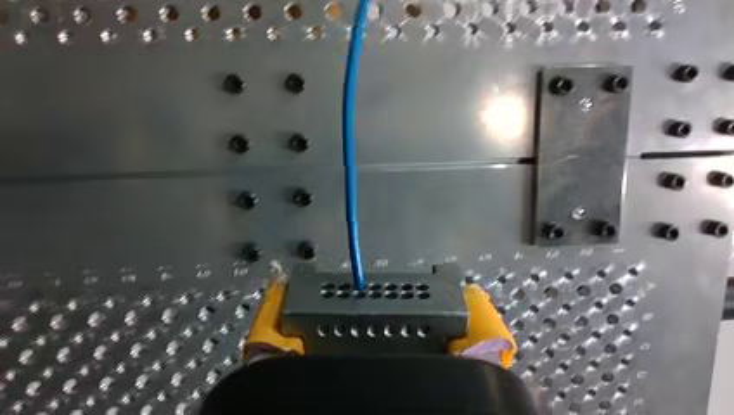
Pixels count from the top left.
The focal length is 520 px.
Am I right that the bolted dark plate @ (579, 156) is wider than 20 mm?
Yes
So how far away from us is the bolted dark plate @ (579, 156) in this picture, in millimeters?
288 mm
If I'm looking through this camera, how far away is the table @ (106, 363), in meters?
0.297 m
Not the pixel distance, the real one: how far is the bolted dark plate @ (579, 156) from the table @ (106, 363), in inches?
11.4 in
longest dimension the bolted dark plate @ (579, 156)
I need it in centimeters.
9.8 cm
